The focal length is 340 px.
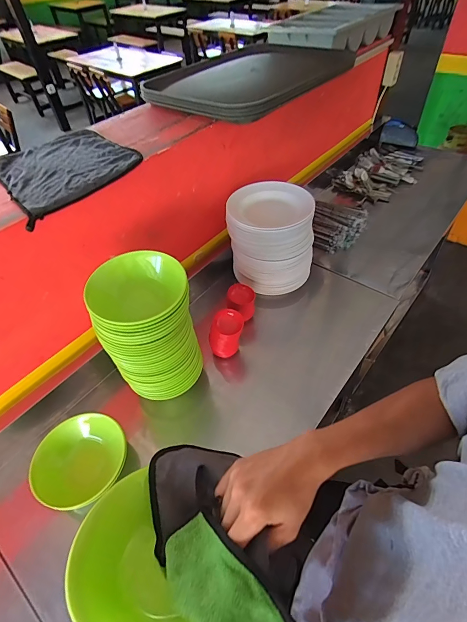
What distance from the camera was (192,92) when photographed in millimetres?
1133

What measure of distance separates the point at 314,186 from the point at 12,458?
4.577 ft

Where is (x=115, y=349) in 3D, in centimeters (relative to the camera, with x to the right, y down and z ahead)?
(-21.2, 7.0, 61.1)

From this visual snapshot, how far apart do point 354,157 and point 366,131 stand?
198 mm

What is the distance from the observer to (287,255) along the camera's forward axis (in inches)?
35.25

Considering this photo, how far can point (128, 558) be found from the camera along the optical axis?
335 millimetres

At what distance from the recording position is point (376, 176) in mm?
1418

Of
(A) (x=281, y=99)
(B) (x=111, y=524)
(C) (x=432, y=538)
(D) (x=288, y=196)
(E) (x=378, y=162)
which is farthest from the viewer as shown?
(E) (x=378, y=162)

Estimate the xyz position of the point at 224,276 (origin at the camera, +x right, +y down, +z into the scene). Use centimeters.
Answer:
(-2.9, -11.1, 107.2)

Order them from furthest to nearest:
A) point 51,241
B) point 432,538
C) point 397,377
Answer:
point 397,377 → point 51,241 → point 432,538

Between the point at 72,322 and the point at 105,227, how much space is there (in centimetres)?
23.3

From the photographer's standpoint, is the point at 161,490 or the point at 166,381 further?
the point at 166,381

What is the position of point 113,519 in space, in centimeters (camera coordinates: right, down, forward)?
(-12.4, 21.7, 35.1)

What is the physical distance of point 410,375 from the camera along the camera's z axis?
179.2cm

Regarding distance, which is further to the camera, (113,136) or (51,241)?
(113,136)

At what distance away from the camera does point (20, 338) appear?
0.69 metres

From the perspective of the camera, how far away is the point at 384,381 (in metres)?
1.77

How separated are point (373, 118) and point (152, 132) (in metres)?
1.33

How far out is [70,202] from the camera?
60.8 centimetres

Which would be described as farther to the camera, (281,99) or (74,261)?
(281,99)

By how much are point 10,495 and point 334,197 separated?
1.38 m

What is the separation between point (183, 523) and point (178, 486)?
0.04m

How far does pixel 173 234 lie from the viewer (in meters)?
0.92
